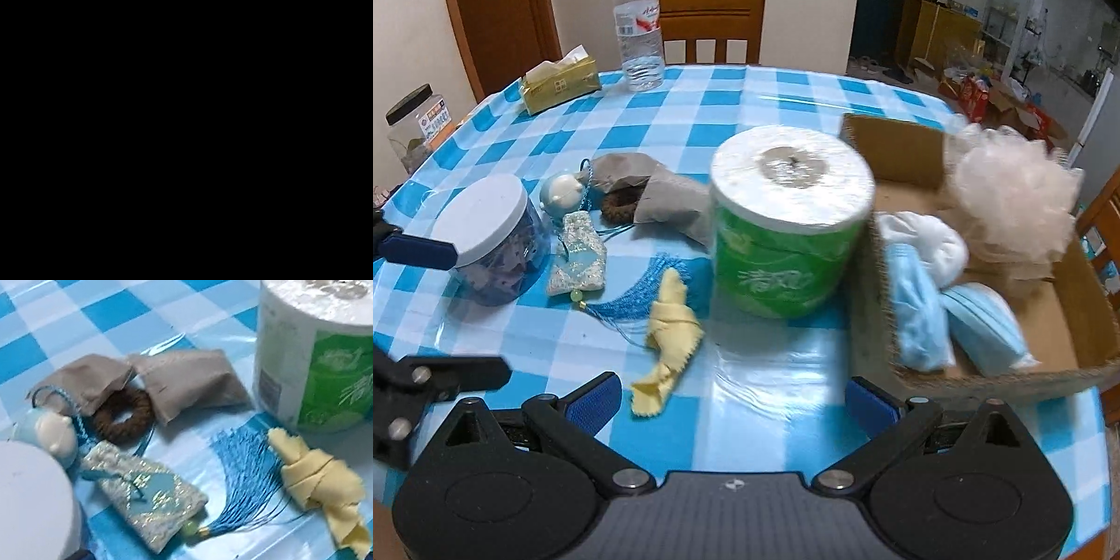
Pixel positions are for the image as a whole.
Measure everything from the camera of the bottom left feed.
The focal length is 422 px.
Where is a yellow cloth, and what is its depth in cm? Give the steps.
Pixel: (319, 486)
Edge pixels: (270, 429), (371, 537)
Span in pixels = √((371 − 270)² + (537 − 429)²) = 148 px
True span ≈ 9.1 cm
Depth = focal length × true span / span in pixels = 422 × 9.1 / 148 = 25.9 cm
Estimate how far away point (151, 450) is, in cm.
28.6
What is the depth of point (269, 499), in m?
0.265
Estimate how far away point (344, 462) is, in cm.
28.2
